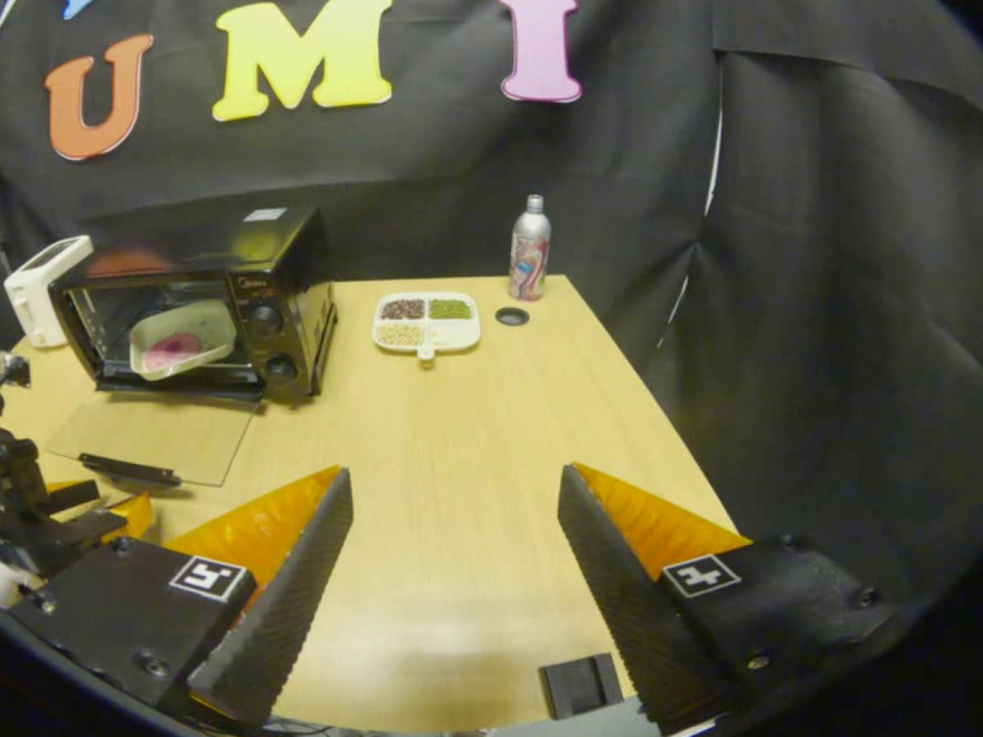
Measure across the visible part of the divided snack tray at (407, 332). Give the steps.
Actual span ≈ 15.7 cm
Edges: (372, 326), (479, 326)
Span in pixels = 479 - 372 = 107 px
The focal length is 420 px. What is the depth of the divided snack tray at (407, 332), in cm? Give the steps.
Depth = focal length × actual span / span in pixels = 420 × 15.7 / 107 = 61.6 cm
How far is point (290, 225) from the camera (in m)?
0.486
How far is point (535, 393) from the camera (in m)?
0.496
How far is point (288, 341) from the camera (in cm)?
42.7
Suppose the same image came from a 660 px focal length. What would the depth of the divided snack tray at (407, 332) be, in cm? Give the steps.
Depth = focal length × actual span / span in pixels = 660 × 15.7 / 107 = 96.8 cm
